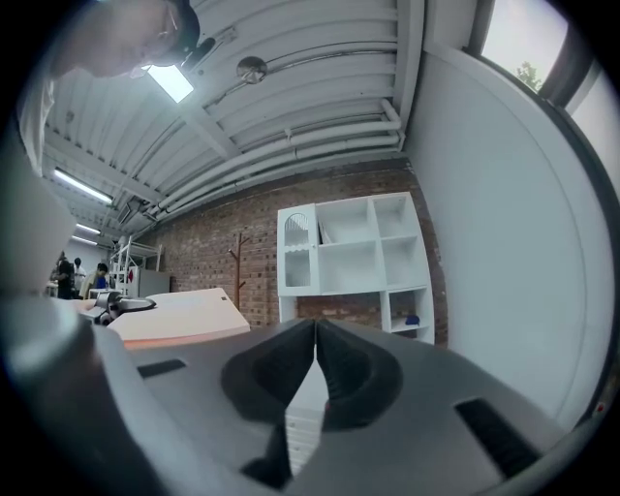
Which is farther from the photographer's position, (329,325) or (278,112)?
(278,112)

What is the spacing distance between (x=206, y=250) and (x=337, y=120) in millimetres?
2154

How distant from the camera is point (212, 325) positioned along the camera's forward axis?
15.9cm

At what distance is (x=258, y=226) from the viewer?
4.934 ft

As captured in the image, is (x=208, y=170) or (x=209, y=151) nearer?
(x=209, y=151)

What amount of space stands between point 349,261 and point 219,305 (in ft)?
3.286

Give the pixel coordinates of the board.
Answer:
(179, 316)

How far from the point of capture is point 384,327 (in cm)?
86.1

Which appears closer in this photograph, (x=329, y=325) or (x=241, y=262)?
(x=329, y=325)

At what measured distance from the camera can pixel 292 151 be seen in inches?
49.73

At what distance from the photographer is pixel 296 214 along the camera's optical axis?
1050 mm

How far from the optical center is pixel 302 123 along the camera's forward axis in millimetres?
1271

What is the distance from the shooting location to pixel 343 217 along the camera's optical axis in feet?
3.974

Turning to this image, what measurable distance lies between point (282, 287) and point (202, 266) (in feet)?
4.477

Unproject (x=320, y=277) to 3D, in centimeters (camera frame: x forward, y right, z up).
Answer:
(91.9, 4.0, -20.0)

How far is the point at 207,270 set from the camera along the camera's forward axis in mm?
1559

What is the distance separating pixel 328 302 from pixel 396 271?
23.15 inches

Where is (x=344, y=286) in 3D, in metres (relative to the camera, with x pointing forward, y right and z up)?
(1.084, 0.233, -0.306)
